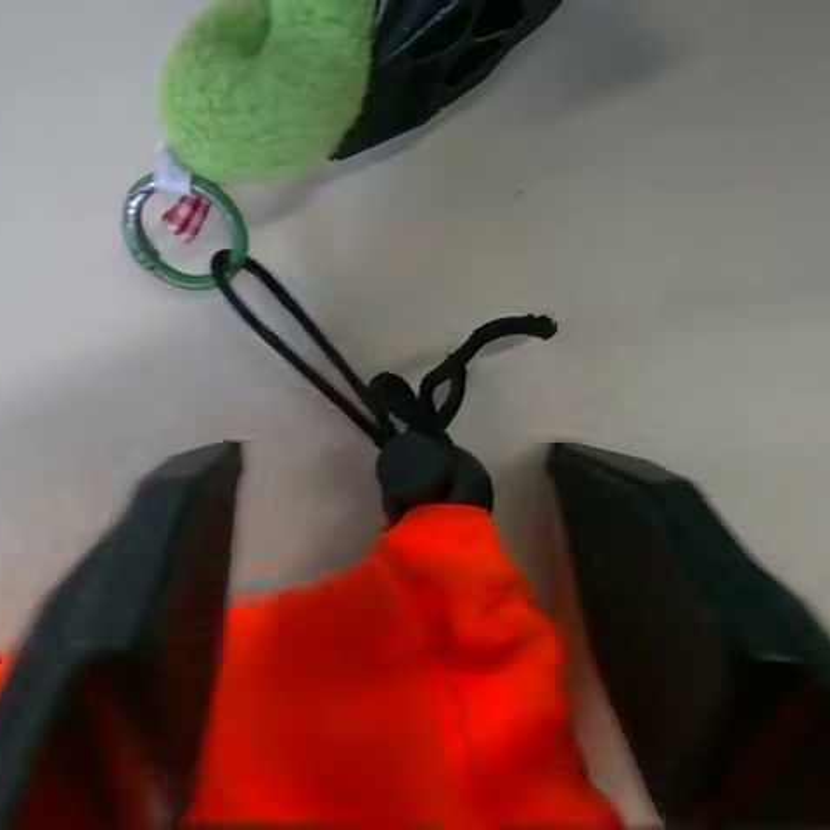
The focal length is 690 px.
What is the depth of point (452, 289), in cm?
11.3
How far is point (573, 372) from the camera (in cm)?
10.4
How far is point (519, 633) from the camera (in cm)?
8.4
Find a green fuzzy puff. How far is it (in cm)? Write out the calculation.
Location: (267, 76)
Endpoints: (161, 90), (365, 90)
Size in the image = 365 - 161 = 204 px
Real size ~ 3.2 cm
Distance = focal length * real size / size in the image = 690 * 3.2 / 204 = 10.8 cm
